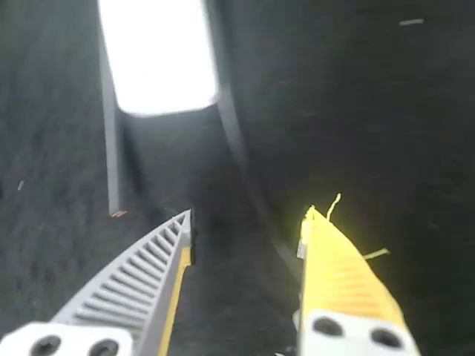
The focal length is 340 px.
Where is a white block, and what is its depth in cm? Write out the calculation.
Pixel: (159, 55)
Edge pixels: (108, 60), (211, 46)
Size in pixels = sqrt((211 - 108)^2 + (60 - 46)^2) = 104 px
Physical size ≈ 3.8 cm
Depth = focal length * physical size / size in pixels = 340 * 3.8 / 104 = 12.4 cm
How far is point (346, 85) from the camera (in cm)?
13.9
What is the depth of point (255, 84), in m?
0.135
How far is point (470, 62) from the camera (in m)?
0.140
